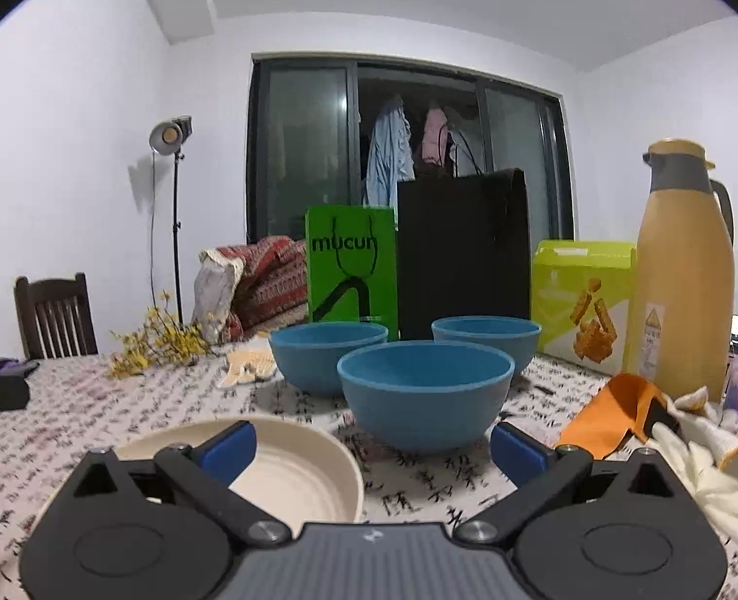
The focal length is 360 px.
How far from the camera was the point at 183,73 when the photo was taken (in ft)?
5.977

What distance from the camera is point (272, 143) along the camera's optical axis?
213.3cm

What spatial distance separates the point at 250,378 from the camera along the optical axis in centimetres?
49.6

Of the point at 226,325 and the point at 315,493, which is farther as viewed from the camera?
the point at 226,325

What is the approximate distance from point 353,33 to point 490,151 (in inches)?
52.42

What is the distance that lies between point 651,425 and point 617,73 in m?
3.310

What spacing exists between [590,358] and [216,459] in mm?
547

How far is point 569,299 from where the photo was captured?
523 millimetres

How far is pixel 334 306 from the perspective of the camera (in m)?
0.713

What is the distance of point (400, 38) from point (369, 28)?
23.3 centimetres

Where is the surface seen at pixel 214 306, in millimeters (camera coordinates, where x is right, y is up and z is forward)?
(-490, -13, 1080)

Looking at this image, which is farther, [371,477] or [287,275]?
[287,275]

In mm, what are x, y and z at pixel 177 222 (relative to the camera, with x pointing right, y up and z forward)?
(-1027, 440, 1734)

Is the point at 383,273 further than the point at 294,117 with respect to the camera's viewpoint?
No

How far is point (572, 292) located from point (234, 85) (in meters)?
2.303

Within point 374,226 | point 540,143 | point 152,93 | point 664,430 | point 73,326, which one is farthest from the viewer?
point 540,143

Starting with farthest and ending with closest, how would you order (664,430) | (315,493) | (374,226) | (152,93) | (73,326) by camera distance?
(152,93) > (73,326) > (374,226) > (664,430) > (315,493)

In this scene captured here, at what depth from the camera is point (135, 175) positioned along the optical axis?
1645mm

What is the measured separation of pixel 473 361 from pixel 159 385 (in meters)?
0.452

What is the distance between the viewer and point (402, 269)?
0.726m

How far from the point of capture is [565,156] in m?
2.522

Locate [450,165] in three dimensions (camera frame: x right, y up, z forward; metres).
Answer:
(0.716, 1.216, 3.036)

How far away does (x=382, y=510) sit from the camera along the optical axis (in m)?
0.209
